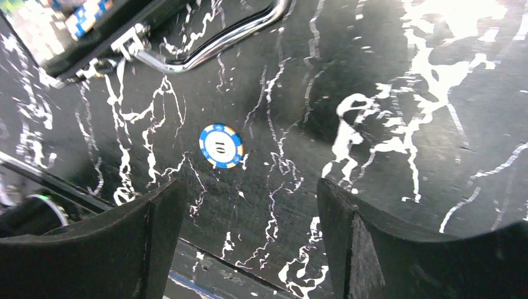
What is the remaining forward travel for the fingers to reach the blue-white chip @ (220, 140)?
2.7 inches
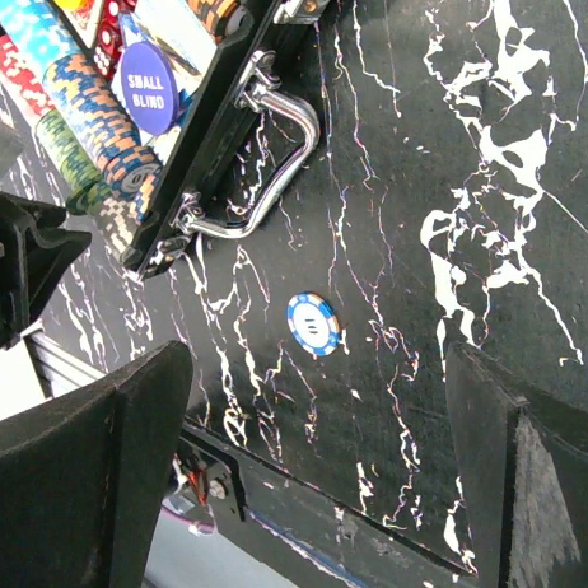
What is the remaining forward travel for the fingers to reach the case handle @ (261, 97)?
5.8 inches
